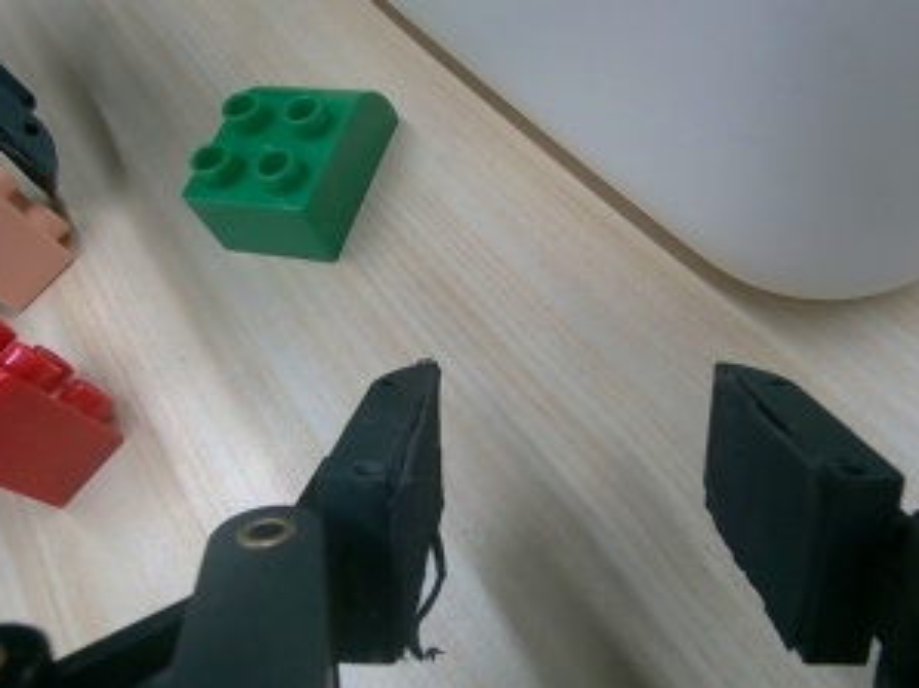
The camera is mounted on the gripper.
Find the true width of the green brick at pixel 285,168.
3.7 cm

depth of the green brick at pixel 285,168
15.0 cm

